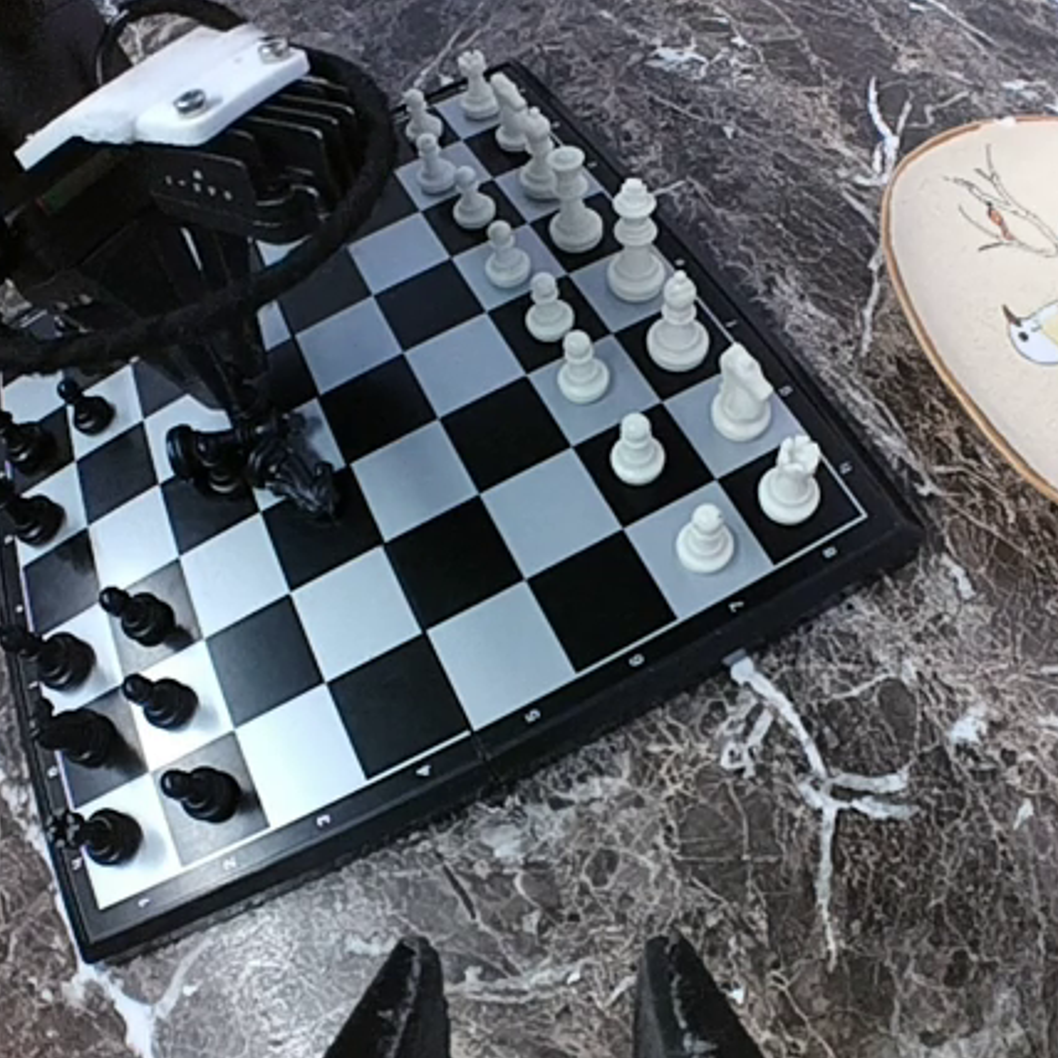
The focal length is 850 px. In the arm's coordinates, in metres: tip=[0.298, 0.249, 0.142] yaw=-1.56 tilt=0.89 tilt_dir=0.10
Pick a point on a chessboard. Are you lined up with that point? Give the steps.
Chessboard: at (387, 660)
Spot straight below the gripper: (599, 945)
Offset right in the picture ≈ -0.057 m
Offset up in the picture ≈ 0.080 m
Picture right, in the arm's axes = (cos(yaw), sin(yaw)) = (cos(-1.56), sin(-1.56)) = (0.011, -1.000)
Picture up, in the arm's axes = (-sin(yaw), cos(yaw)) = (1.000, 0.011)
Move = offset right × picture right + offset up × picture up = -0.057 × (0.011, -1.000) + 0.080 × (1.000, 0.011) = (0.079, 0.058) m
Goal = tip + move = (0.298, 0.249) + (0.079, 0.058) = (0.377, 0.307) m
Distance to move = √(0.079² + 0.058²) = 0.098 m
Lined up (within 0.02 m)? 0.098 ≥ 0.02, so no
